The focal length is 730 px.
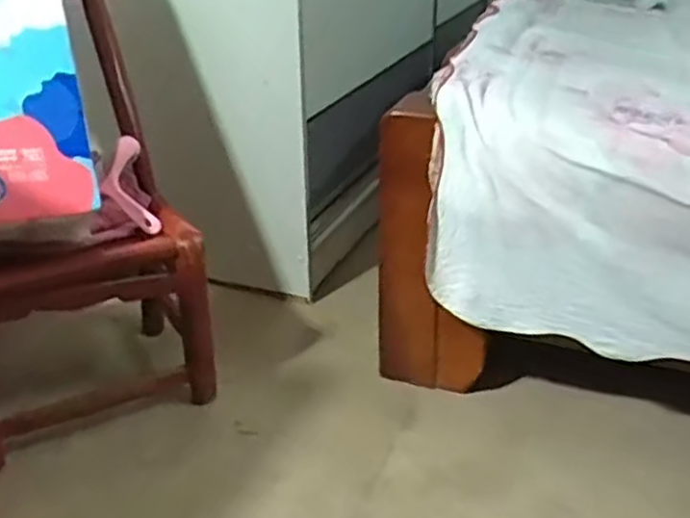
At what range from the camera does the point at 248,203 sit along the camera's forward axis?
142.4cm

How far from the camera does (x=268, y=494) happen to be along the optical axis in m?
1.045

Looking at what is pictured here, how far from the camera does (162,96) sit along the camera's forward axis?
139.4 cm

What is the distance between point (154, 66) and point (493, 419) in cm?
87.6

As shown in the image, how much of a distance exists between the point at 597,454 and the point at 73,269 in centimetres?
81.5

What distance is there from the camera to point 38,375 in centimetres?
124.3

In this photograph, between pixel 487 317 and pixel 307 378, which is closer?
pixel 487 317

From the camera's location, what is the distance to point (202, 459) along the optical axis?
1109mm

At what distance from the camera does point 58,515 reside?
3.329 ft

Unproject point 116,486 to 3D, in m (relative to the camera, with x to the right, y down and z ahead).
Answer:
(-0.336, 0.335, 1.072)

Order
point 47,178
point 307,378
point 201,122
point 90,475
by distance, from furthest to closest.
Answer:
1. point 201,122
2. point 307,378
3. point 90,475
4. point 47,178

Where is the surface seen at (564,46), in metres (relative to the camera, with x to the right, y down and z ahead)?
(0.382, -0.370, 1.270)

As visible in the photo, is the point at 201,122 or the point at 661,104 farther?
the point at 201,122

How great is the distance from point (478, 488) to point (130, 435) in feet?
1.783

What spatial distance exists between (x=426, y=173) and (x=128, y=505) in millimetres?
638

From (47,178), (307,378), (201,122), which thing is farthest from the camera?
(201,122)

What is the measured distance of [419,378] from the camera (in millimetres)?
1267

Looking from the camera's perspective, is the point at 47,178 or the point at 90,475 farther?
the point at 90,475

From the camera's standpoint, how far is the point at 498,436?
108.2 cm

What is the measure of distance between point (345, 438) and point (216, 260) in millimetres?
574

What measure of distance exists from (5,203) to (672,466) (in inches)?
38.60

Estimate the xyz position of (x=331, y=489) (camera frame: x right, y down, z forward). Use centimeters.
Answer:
(-1.9, 33.0, 104.4)

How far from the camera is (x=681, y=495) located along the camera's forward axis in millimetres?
989
